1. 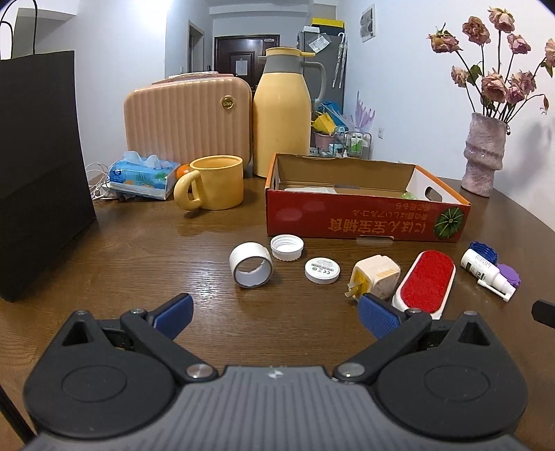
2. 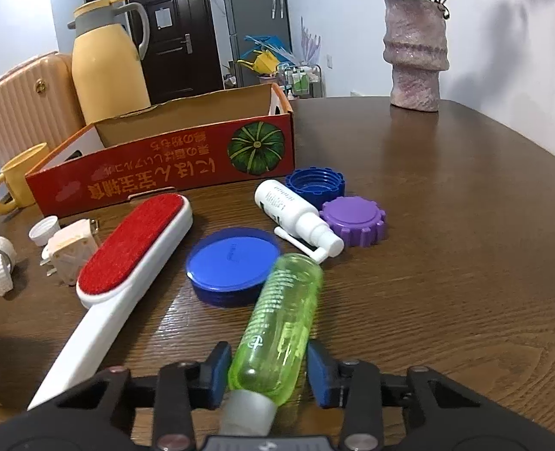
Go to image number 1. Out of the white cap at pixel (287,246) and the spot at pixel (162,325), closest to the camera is the spot at pixel (162,325).
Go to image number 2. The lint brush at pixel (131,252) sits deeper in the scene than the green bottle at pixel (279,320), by 0.077 m.
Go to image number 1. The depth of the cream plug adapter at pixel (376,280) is 0.229 m.
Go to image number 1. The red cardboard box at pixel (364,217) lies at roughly 0.342 m from the camera.
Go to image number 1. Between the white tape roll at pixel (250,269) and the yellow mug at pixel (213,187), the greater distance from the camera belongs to the yellow mug.
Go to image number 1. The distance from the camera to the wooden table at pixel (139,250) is 0.328 m.
